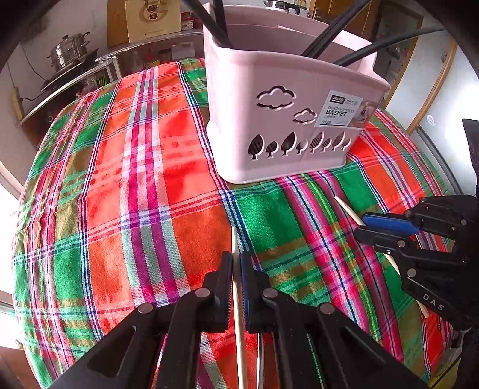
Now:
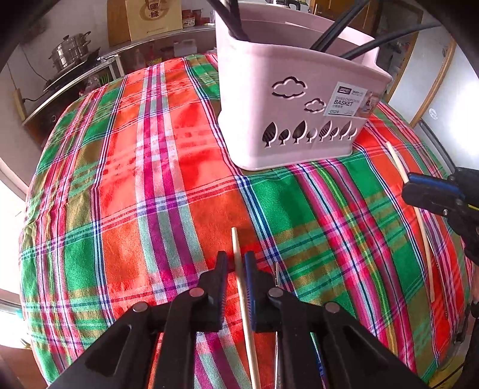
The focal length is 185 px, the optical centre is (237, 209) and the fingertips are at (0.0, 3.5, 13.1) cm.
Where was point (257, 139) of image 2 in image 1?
[243, 152]
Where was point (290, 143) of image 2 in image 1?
[278, 156]
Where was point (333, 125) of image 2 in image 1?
[325, 136]
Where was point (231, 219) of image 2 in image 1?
[214, 236]
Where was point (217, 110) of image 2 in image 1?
[206, 118]
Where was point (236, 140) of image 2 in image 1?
[223, 152]
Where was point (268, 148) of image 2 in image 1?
[254, 161]
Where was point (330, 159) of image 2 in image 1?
[321, 171]
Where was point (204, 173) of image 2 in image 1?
[189, 186]
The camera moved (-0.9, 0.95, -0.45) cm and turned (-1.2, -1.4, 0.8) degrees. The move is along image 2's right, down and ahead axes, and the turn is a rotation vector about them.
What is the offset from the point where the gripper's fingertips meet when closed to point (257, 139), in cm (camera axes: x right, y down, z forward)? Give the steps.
Same point in image 1: (243, 152)
Lens distortion: too large to triangulate
Depth ≈ 13.8 cm
Right of the camera ≈ 1.6 cm
Down from the camera ≈ -5.6 cm
Offset = (right, down, depth) − fingertips = (1.6, -5.6, 13.8) − (0.0, 3.5, 13.1) = (1.6, -9.1, 0.7) cm
Is that point where the fingertips would close? no
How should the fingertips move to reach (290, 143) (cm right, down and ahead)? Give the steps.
Same point in image 1: (278, 156)
Lens distortion: small
Without the rotation = (278, 156) rotated by (1.2, 1.4, -0.8) degrees = (282, 151)
Parallax in x = 282 − 290 = -8 px, too small to triangulate
Depth ≈ 15.0 cm
Right of the camera ≈ 4.6 cm
Down from the camera ≈ -5.8 cm
Offset = (right, down, depth) − fingertips = (4.6, -5.8, 15.0) − (0.0, 3.5, 13.1) = (4.6, -9.3, 1.9) cm
Is that point where the fingertips would close? no
